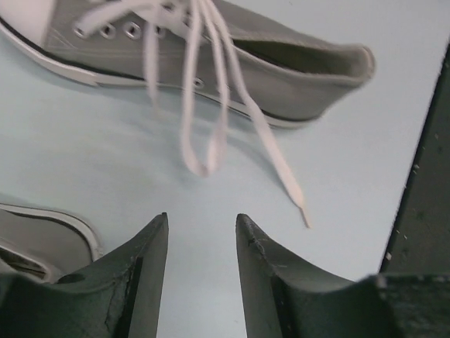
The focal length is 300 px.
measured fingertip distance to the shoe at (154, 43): 0.115 meters
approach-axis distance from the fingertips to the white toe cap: 0.124 meters
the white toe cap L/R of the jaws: left
